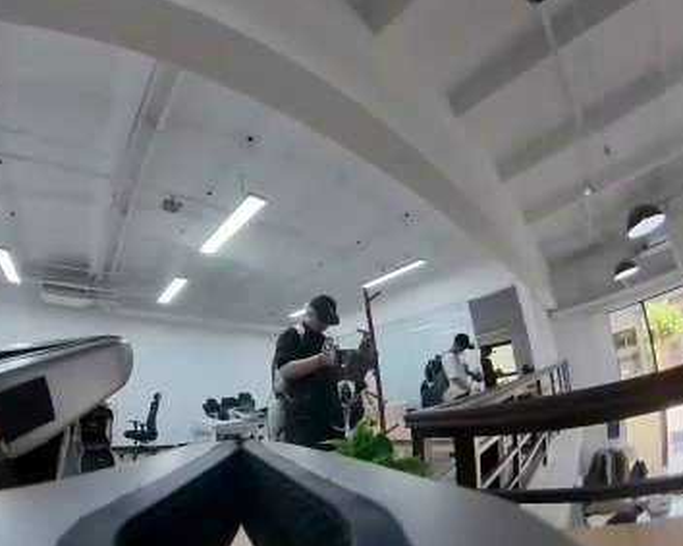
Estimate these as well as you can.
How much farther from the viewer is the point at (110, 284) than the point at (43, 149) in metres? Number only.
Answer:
2.49
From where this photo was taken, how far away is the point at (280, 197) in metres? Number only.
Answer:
3.77
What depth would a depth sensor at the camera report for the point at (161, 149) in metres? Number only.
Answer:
2.52
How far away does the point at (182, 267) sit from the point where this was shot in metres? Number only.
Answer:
4.75
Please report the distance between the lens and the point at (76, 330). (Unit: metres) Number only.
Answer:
3.78
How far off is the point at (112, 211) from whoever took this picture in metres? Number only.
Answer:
2.91
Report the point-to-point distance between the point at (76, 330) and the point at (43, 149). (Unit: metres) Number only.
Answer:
3.68
